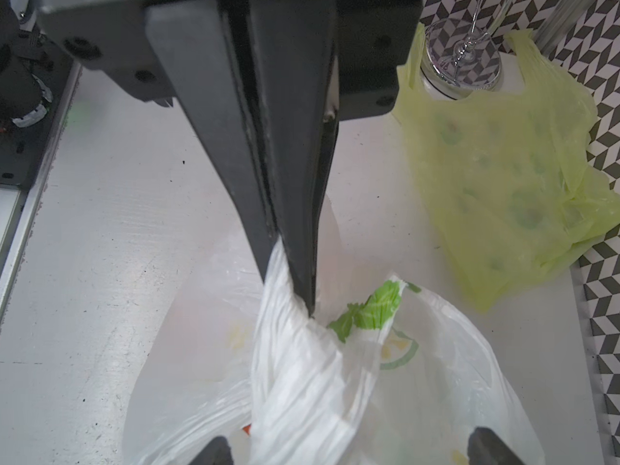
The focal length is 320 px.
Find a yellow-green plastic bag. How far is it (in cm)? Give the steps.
Pixel: (523, 206)
Opposite edges: (415, 183), (595, 107)
Size in the image = sqrt((595 - 415)^2 + (183 - 107)^2) = 195 px
Real size ≈ 28.4 cm
Depth = focal length * real size / size in the image = 320 * 28.4 / 195 = 46.6 cm
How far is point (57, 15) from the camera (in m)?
0.075
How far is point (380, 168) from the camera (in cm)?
48.4
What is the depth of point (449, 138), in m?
0.505
